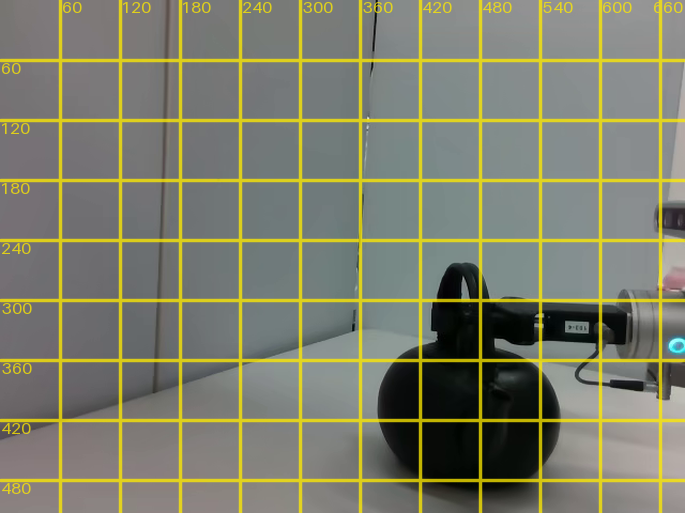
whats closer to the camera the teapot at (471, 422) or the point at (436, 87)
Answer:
the teapot at (471, 422)
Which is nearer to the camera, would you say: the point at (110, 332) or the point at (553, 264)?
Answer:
the point at (110, 332)
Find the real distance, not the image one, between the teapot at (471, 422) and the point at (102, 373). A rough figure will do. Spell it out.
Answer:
three hundred twenty-nine millimetres
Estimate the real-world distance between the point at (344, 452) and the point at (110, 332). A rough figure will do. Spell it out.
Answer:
two hundred thirty-two millimetres
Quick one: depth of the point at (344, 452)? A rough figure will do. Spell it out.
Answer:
five hundred eleven millimetres
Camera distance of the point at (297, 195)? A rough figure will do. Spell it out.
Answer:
eight hundred one millimetres
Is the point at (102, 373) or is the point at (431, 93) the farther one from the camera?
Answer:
the point at (431, 93)
